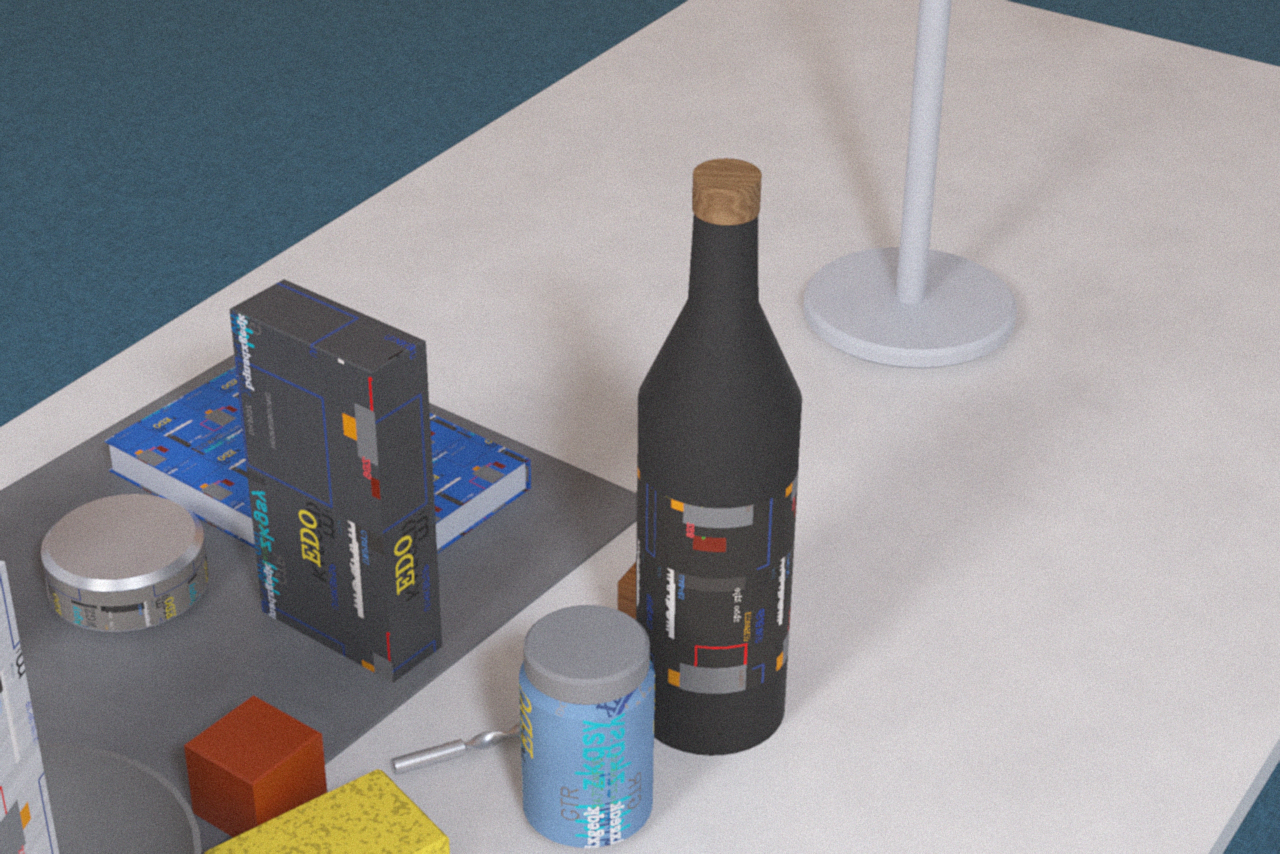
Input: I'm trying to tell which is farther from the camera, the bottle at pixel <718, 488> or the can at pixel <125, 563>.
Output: I'd go with the can.
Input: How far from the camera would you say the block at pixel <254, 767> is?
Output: The depth is 1029 millimeters.
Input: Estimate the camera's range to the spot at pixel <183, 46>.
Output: Maybe 3552 millimeters.
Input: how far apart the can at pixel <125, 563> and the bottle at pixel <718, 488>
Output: roughly 343 millimeters
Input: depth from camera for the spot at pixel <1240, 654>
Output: Depth: 1177 millimeters.
